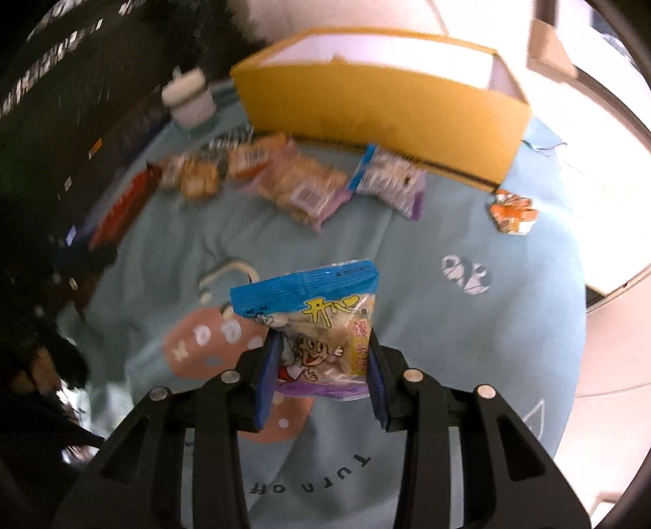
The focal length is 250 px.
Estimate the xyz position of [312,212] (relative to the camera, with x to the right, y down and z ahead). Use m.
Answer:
(-0.010, -0.055, 0.252)

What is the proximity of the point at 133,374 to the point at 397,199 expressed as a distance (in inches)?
14.46

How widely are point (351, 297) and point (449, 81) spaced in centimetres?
21.6

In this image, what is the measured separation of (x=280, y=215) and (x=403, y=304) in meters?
0.16

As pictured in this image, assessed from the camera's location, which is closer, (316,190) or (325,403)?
(325,403)

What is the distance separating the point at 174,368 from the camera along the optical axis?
0.694 feet

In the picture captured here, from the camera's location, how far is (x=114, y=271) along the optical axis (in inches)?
11.37

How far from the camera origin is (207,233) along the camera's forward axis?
0.939 ft

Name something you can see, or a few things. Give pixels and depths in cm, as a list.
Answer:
- small orange wrapper (511, 212): 21.4 cm
- blue-topped snack bag (322, 322): 9.6 cm
- purple-edged bag (391, 179): 25.4 cm
- pink packet (309, 191): 25.2 cm

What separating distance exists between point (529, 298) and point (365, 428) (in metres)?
0.20

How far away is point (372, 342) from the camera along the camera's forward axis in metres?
0.10

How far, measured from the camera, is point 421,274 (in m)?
0.22

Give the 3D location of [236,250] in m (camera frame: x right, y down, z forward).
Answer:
(-0.096, -0.018, 0.267)

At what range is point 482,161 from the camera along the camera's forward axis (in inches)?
8.59

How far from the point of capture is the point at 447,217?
0.795 feet

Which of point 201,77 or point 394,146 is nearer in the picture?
point 394,146

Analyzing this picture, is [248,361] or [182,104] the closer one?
[248,361]

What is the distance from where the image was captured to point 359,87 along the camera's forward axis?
0.21 meters
